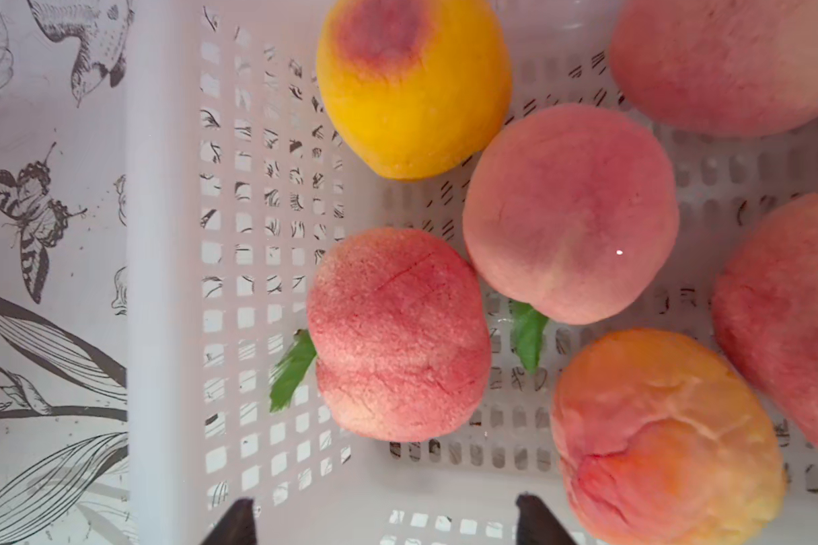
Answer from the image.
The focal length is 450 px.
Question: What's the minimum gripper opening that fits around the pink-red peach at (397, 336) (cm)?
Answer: 6.0cm

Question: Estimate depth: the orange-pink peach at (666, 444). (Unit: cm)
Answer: 12.2cm

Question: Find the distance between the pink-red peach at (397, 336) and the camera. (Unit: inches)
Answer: 5.7in

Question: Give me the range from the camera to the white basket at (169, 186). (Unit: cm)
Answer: 13.5cm

